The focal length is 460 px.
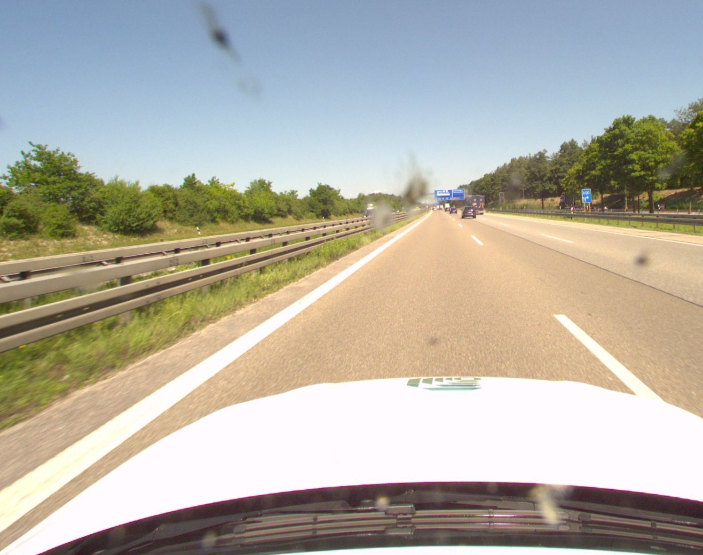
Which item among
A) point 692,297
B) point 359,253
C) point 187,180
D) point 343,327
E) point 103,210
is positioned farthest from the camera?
point 187,180

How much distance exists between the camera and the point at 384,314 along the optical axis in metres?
6.69

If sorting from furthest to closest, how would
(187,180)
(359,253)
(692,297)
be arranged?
(187,180), (359,253), (692,297)

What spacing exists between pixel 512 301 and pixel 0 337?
588 centimetres

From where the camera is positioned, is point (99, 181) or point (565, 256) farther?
point (99, 181)

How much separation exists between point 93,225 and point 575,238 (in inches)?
1716

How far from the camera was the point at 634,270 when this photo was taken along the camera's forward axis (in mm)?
9270

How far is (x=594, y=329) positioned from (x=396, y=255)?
9.34 m

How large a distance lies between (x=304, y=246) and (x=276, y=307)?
5.49m

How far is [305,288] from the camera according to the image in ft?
30.1

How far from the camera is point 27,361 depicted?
4.65 meters

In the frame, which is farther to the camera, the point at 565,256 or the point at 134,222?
the point at 134,222

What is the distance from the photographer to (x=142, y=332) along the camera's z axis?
220 inches

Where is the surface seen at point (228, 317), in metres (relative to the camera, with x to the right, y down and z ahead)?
(-1.64, 0.51, 7.04)

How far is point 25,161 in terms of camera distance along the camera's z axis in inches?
1703

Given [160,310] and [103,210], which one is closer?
[160,310]

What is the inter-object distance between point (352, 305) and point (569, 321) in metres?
3.23

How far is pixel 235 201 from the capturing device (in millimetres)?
73833

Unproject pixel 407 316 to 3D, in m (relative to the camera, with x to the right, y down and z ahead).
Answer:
(0.81, 0.52, 6.35)

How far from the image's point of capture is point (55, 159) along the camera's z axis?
43660mm

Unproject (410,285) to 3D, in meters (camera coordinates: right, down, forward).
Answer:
(1.20, 0.14, 8.95)

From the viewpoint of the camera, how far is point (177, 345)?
5717mm

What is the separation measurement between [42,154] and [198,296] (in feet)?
150
